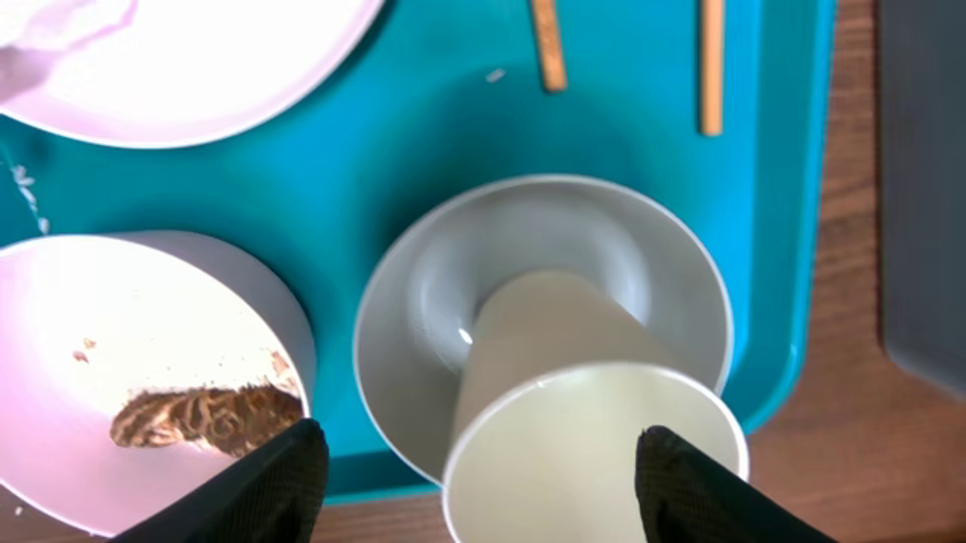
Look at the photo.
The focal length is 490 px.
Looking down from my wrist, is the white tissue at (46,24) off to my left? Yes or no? yes
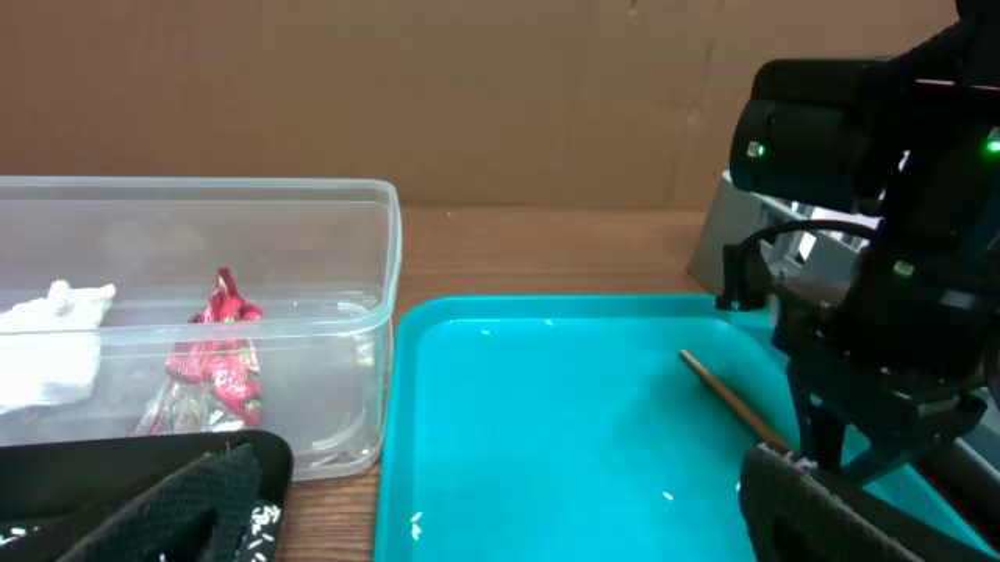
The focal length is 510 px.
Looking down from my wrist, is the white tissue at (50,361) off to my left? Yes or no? yes
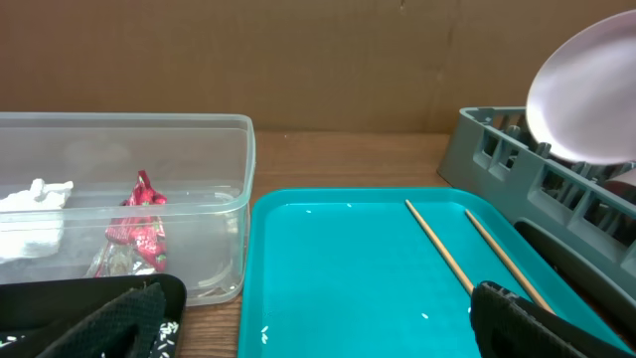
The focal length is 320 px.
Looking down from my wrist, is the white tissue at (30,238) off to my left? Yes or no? yes
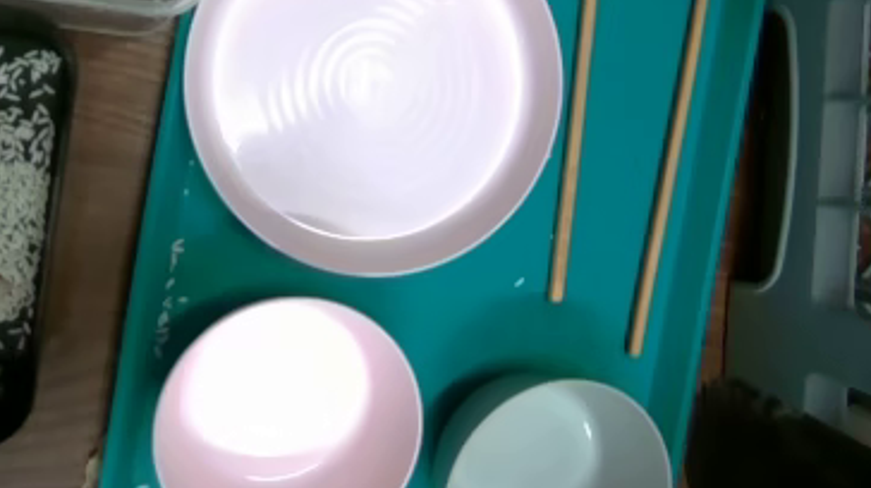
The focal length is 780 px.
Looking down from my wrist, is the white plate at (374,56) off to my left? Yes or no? no
